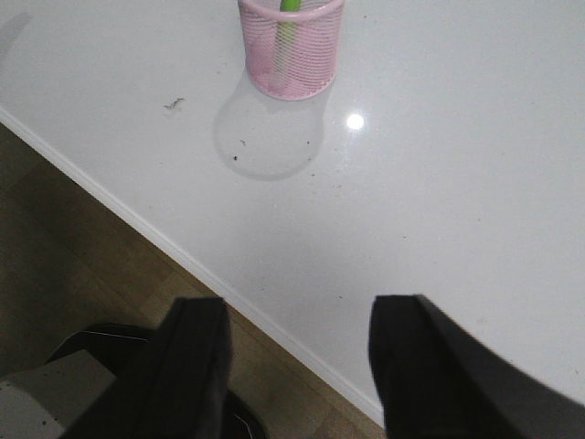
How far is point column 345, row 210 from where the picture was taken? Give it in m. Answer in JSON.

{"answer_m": 0.35}

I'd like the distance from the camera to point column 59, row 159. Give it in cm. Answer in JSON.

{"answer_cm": 37}

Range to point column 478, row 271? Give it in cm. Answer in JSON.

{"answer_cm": 34}

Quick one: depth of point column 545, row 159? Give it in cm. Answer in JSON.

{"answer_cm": 37}

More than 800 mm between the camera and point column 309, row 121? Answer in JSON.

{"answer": false}

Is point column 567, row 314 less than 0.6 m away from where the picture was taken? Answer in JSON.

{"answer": true}

